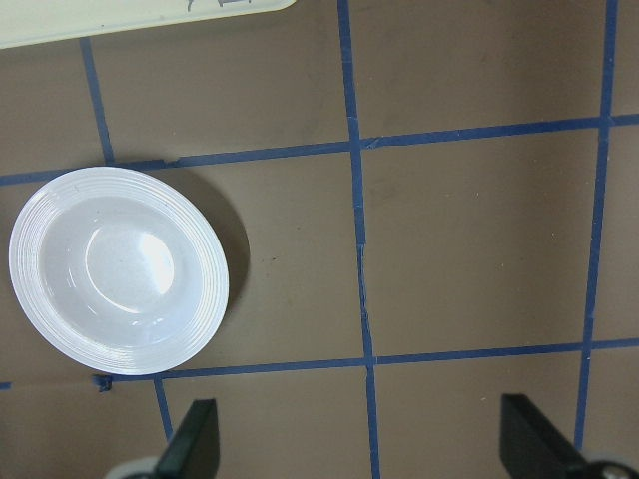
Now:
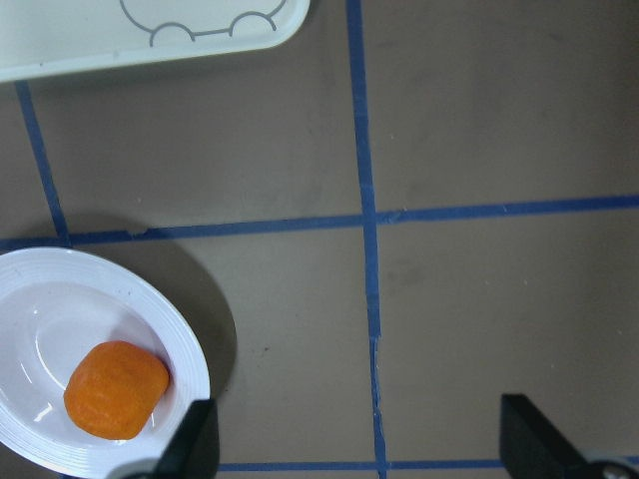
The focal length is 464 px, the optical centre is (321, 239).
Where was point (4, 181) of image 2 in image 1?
[65, 119]
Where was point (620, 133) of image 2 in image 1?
[540, 73]
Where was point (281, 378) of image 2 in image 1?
[285, 284]
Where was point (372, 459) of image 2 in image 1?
[361, 355]
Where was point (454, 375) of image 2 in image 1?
[425, 276]
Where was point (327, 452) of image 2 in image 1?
[324, 351]
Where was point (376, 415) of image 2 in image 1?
[364, 314]
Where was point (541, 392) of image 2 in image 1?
[495, 289]
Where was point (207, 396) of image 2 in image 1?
[226, 294]
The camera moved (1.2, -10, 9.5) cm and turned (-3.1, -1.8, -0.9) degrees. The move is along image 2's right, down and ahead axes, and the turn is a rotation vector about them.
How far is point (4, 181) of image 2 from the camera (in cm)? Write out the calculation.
Same point in image 1: (65, 119)
Lens distortion: small
Without the rotation = (65, 119) rotated by (3.1, 1.8, 0.9) degrees = (82, 90)
Disparity in y = 90 - 181 = -91 px
Pixels from centre = 90 - 239 = -149 px
Depth = (focal length · move down - pixels from centre · move ahead) / disparity = (464 · (-10) - (-149) · 9.5) / (-91) = (-4640 - (-1415.5)) / (-91) = -3224.5 / (-91) = 35.4 cm
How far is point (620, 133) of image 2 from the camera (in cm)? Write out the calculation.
Same point in image 1: (540, 73)
Lens distortion: small
Without the rotation = (540, 73) rotated by (3.1, 1.8, 0.9) degrees = (566, 45)
Disparity in y = 45 - 133 = -88 px
Pixels from centre = 45 - 239 = -194 px
Depth = (focal length · move down - pixels from centre · move ahead) / disparity = (464 · (-10) - (-194) · 9.5) / (-88) = (-4640 - (-1843)) / (-88) = -2797 / (-88) = 31.8 cm
